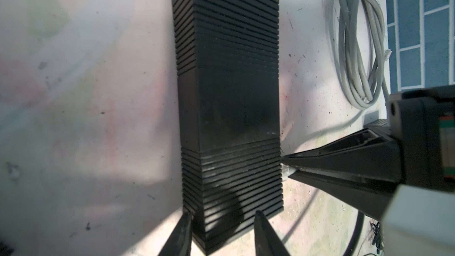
move needed by the fingertips to reach the power adapter near x=227, y=102, gripper frame
Give it in cm.
Answer:
0.4 cm to the right, 5.3 cm up, 2.9 cm forward.
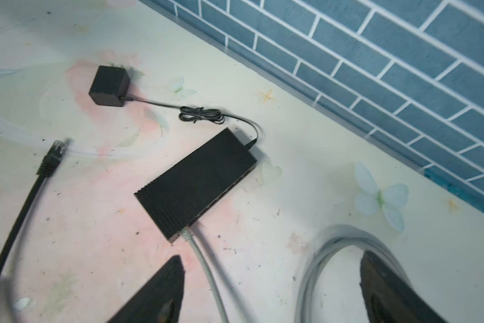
move needed by the fingertips to reach the small black adapter near x=109, y=85, gripper frame
Give it in cm.
Answer:
22.4 cm to the left, 1.9 cm up, 24.5 cm forward.
